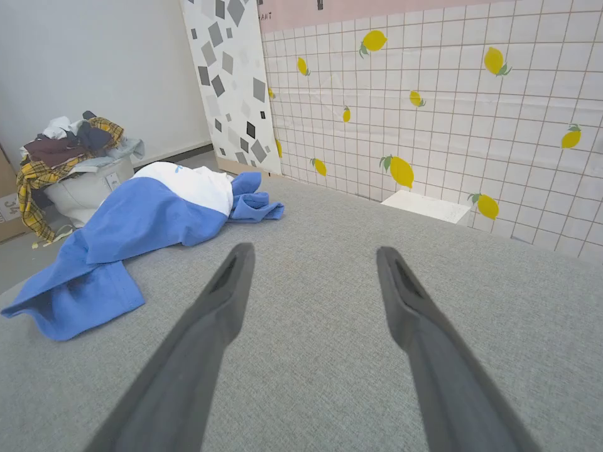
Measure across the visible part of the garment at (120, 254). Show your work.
Actual size ≈ 24.7 cm
Edge pixels: (40, 330), (210, 170)
Apparent size = √((210 - 40)² + (330 - 170)²) = 233 px
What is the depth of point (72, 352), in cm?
27.0
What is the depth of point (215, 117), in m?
1.55
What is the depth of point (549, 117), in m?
0.65
